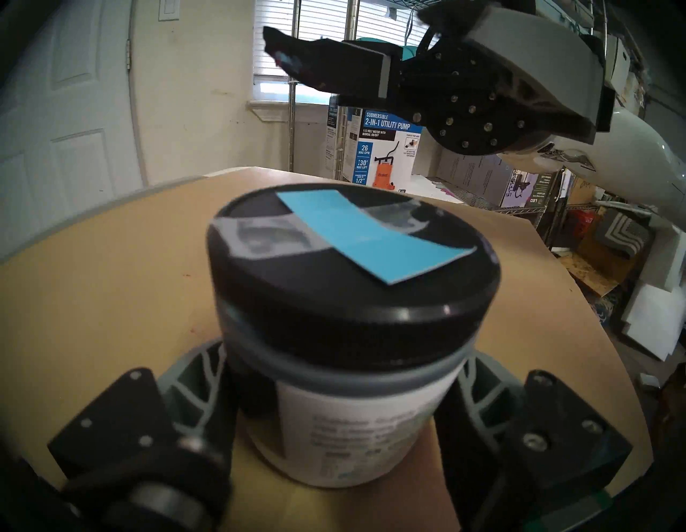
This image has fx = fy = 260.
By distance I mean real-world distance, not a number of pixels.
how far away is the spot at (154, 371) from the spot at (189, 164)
roughly 40.1 inches

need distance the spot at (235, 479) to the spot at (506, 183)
roughly 49.2 inches

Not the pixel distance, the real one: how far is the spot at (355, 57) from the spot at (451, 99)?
roughly 2.4 inches

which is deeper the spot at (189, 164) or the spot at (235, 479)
the spot at (189, 164)

